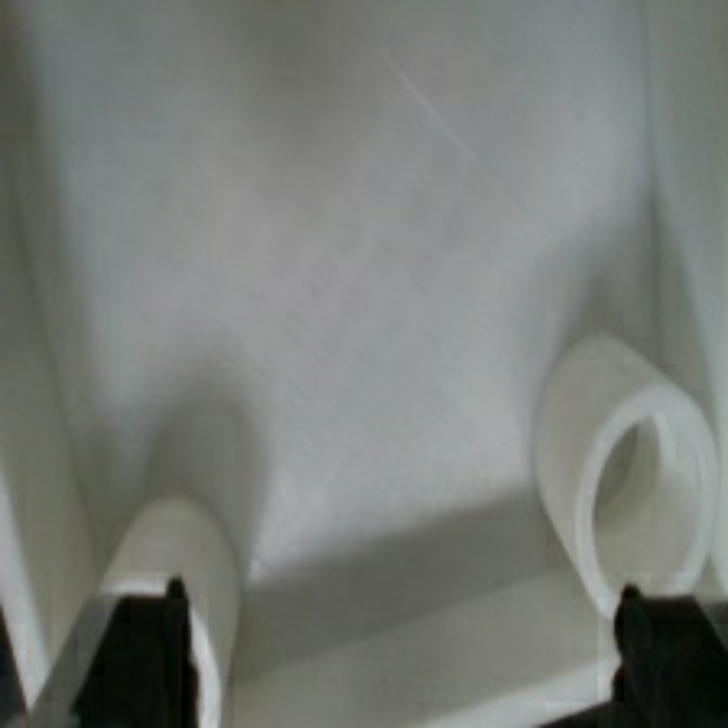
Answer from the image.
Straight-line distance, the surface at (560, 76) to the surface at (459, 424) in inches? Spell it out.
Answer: two inches
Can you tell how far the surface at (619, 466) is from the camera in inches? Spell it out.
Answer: five inches
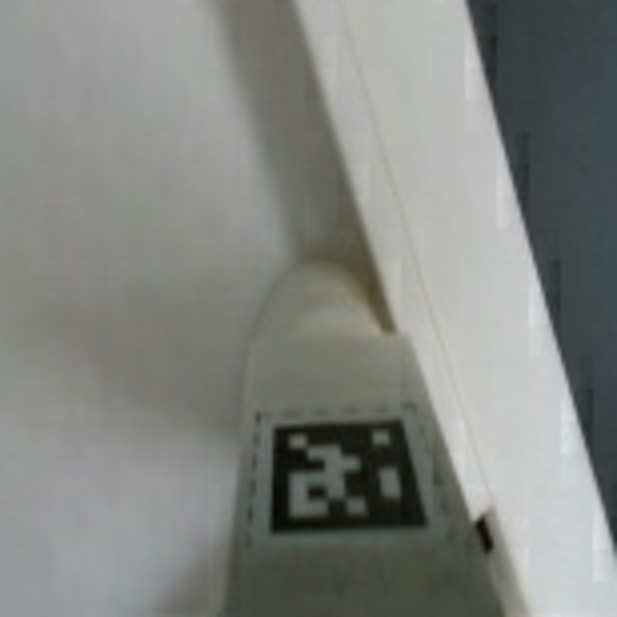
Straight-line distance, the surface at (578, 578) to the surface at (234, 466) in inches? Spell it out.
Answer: three inches
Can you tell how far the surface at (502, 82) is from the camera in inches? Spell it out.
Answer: six inches
